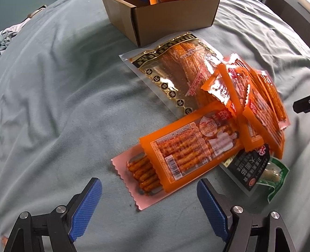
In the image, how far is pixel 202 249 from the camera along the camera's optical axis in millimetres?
114

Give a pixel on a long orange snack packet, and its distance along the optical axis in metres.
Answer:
(194,144), 0.140 metres

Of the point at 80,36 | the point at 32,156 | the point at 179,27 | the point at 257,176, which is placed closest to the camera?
the point at 257,176

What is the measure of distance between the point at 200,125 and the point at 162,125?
4.2 centimetres

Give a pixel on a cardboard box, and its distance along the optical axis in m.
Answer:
(174,21), 0.182 m

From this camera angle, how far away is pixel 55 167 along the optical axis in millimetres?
148

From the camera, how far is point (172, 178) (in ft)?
0.43

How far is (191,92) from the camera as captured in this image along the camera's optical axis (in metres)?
0.16

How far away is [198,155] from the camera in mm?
137

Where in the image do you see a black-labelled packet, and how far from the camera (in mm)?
(248, 165), 139 mm

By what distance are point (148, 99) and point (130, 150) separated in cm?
6.5

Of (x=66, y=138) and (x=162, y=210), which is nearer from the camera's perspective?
(x=162, y=210)

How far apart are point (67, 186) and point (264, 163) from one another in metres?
0.25

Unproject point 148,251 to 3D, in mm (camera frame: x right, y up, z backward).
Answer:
(-6, -141, -116)

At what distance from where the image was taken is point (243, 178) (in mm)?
135

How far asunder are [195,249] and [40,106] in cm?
30.0

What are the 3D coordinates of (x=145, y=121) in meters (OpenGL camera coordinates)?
(-0.010, 0.005, -0.163)

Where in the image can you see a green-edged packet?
(275, 174)

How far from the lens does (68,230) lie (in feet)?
0.16

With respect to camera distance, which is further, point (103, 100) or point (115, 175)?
point (103, 100)

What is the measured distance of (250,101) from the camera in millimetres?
145
